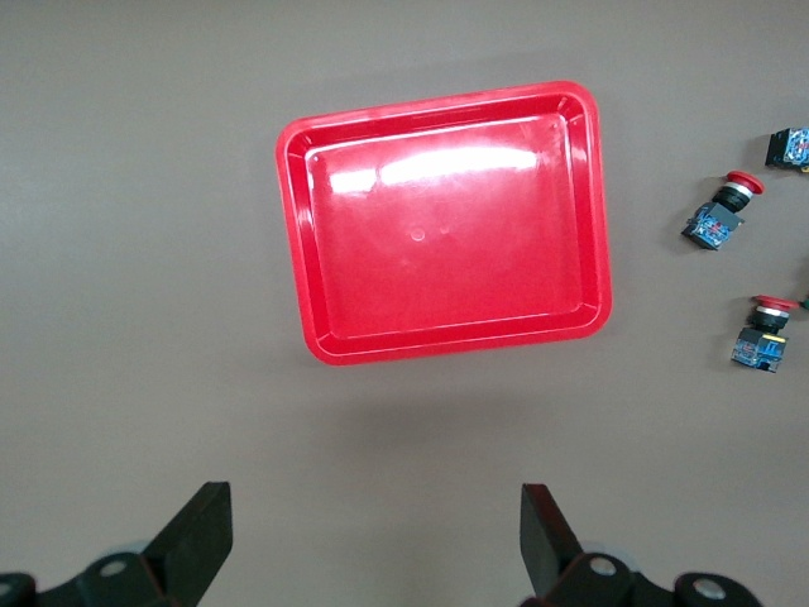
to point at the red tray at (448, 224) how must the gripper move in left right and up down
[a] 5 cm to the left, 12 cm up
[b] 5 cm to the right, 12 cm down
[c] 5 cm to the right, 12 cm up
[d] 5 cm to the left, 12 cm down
[c]

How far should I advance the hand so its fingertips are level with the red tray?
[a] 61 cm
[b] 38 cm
[b]

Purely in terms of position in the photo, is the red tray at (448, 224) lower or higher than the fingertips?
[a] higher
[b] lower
[a]

